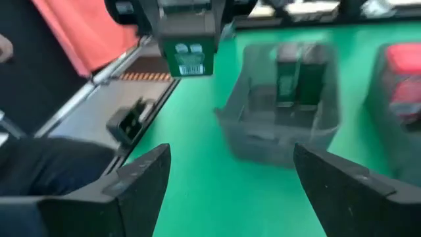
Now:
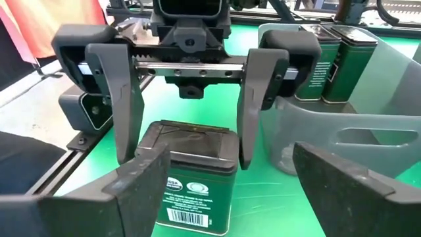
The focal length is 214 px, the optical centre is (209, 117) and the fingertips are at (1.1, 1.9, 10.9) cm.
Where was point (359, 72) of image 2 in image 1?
[318, 83]
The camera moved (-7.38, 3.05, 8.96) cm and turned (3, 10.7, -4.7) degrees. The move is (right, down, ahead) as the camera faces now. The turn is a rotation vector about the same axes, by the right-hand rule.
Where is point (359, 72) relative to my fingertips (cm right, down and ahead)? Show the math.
Same point in image 1: (318, 83)
Lens distortion: small
Corrected for the turn = (318, 83) rotated by (-3, -10.7, 4.7) degrees = (273, 103)
Disparity in x = 273 - 359 = -86 px
Pixels from centre = 273 - 209 = 64 px
Depth = (focal length × move right - pixels from centre × move ahead) / disparity = (214 × (-7.38) - 64 × 8.96) / (-86) = (-1579.32 - 573.44) / (-86) = -2152.76 / (-86) = 25.0 cm
Right of the camera ≈ 17.8 cm
Down from the camera ≈ -5.4 cm
Offset = (right, down, depth) - fingertips = (17.8, -5.4, 25.0) - (1.1, 1.9, 10.9) = (16.7, -7.3, 14.1) cm
If I closed now, would that point be between the fingertips? no
